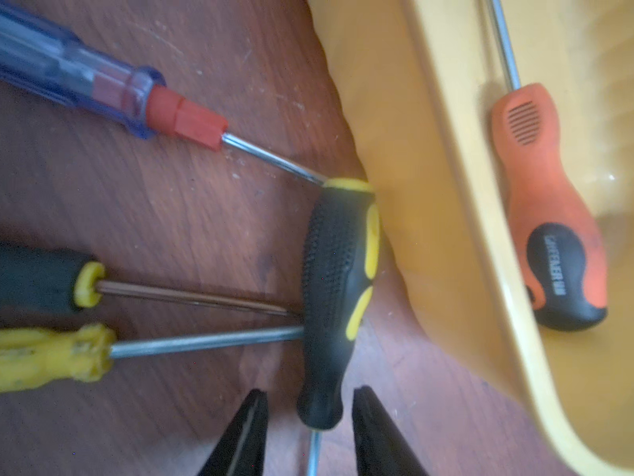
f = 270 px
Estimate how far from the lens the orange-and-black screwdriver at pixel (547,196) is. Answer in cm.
11.2
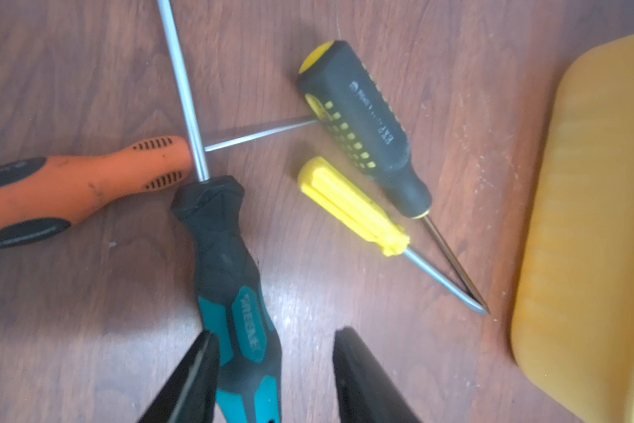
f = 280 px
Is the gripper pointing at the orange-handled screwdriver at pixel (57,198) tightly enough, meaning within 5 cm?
no
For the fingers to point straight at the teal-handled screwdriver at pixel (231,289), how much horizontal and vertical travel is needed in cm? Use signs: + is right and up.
(-1.8, +0.5)
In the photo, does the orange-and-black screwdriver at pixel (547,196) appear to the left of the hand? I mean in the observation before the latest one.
no
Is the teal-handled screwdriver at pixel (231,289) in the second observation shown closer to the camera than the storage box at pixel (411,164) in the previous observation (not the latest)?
no
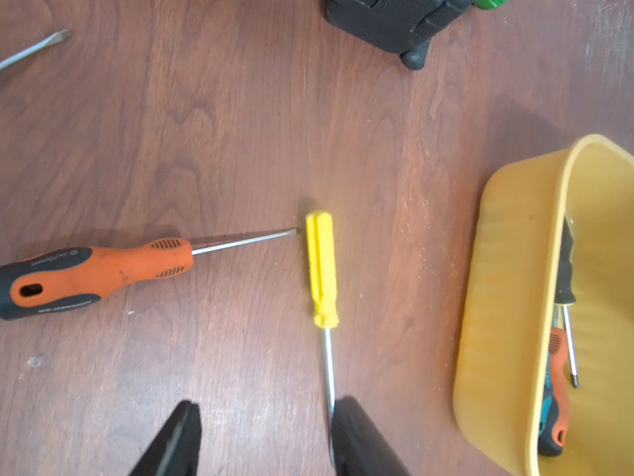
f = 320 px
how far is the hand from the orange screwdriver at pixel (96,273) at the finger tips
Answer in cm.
9.5
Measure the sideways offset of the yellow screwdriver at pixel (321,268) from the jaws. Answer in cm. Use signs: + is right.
+3.2
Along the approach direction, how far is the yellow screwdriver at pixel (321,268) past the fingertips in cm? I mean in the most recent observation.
10.4
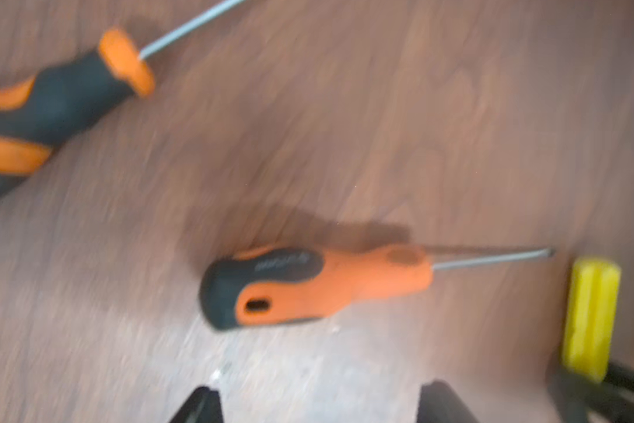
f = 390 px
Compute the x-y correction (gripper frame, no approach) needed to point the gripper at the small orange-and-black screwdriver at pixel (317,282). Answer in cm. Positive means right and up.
(-0.2, +0.1)
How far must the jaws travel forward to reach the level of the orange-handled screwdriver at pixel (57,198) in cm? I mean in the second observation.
1.7
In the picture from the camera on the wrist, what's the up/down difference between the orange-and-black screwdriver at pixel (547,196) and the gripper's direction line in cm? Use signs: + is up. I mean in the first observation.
+5.5
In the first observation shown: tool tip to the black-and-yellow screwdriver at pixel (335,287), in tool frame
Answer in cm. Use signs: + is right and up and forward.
(+0.7, +3.7, +1.0)
